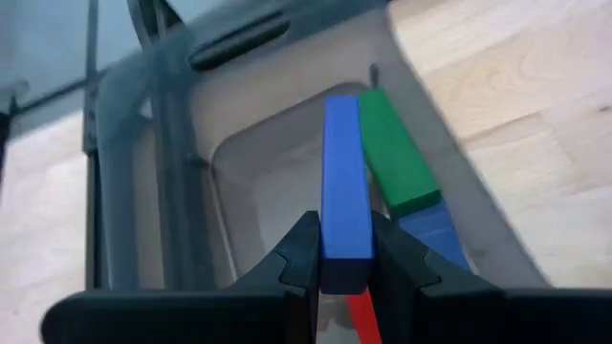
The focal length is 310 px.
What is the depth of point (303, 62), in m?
0.220
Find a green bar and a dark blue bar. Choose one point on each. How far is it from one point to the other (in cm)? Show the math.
Green bar: at (396, 162), depth: about 15.4 cm
Dark blue bar: at (347, 252), depth: about 8.1 cm
Difference across the image: about 4.2 cm
Depth difference = 15.4 - 8.1 = 7.3 cm
Total distance = sqrt(difference across the image^2 + depth difference^2) = sqrt(4.2^2 + 7.3^2) = 8.4 cm
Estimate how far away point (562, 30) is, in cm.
17.9
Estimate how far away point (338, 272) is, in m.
0.084
